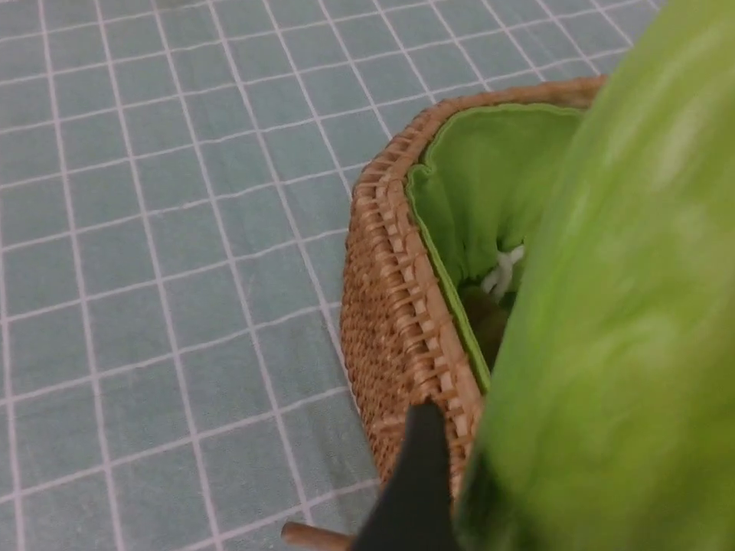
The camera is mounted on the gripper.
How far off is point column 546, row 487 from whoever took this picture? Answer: 4.2 inches
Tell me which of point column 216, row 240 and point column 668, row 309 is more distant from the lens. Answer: point column 216, row 240
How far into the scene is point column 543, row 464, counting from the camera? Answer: 4.1 inches
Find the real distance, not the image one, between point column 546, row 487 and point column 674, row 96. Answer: 2.3 inches
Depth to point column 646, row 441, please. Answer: 3.8 inches
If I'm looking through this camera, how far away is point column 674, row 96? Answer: 3.4 inches
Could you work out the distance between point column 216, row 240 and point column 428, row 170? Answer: 7.1 inches
